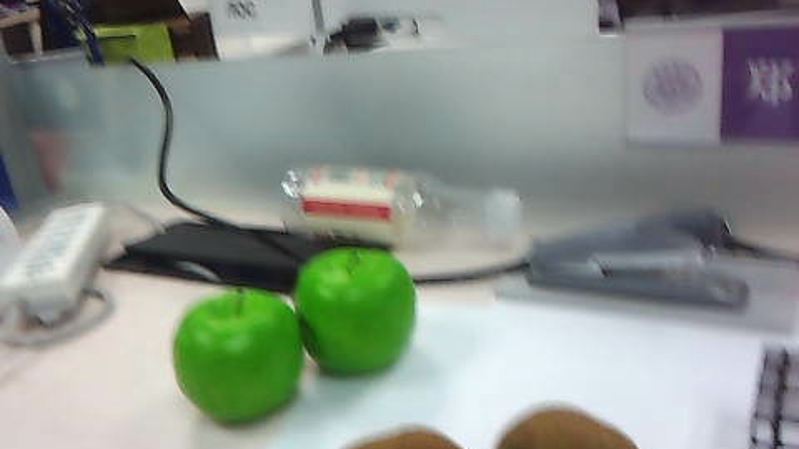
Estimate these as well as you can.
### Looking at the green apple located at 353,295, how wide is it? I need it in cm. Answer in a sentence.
Side to side, the width of the green apple located at 353,295 is about 7 centimeters.

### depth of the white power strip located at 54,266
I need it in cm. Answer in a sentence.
The camera sees the white power strip located at 54,266 at a depth of 64 centimeters.

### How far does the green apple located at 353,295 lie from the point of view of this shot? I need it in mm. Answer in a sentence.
The distance from the camera to the green apple located at 353,295 is 455 millimeters.

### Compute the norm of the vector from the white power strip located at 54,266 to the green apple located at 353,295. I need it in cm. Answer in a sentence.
Between the white power strip located at 54,266 and the green apple located at 353,295, the distance is 30 centimeters.

